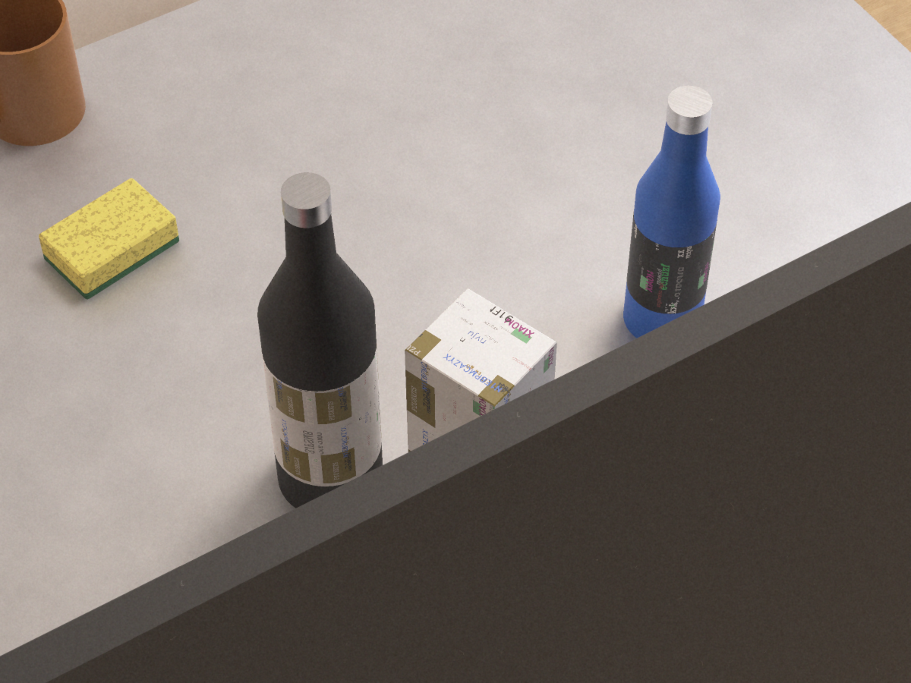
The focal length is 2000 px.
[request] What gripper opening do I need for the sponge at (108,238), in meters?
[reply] roughly 0.06 m
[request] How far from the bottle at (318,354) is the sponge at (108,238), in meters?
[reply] roughly 0.34 m
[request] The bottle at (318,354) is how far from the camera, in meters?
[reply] roughly 1.27 m
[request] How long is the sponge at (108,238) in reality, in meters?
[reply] roughly 0.10 m
